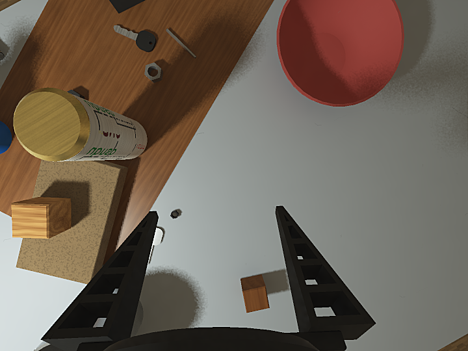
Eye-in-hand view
The cube near (255, 293) appears at a camera distance of 284 mm.
Seen from the wrist camera, the nut near (150, 69) is offset from the fingertips by 89 mm to the left.
In the pointing direction, the distance still to close between the jaws and the box near (87, 218) is 89 mm.
The lateral offset of the cube near (255, 293) from the gripper fingertips is 39 mm to the right.
